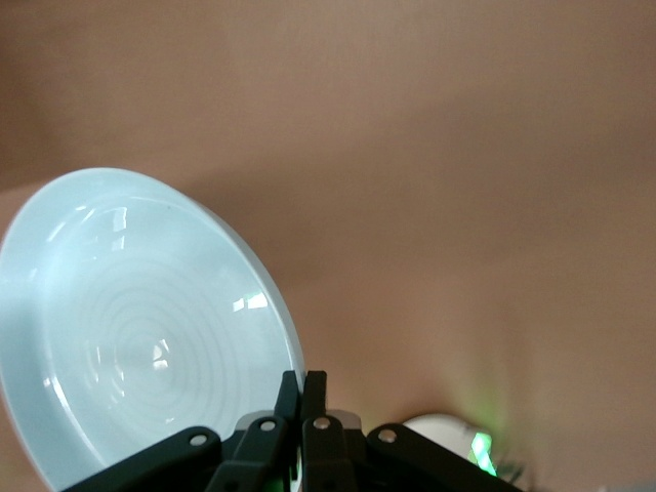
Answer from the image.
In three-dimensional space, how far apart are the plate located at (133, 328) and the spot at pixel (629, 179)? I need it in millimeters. Approximately 544 mm.
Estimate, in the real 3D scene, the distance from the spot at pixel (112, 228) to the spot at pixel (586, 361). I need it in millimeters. The distance is about 638 mm.
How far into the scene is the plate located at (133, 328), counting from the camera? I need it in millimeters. Somewhere near 185 mm.
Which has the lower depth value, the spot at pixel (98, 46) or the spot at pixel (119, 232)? The spot at pixel (119, 232) is in front.
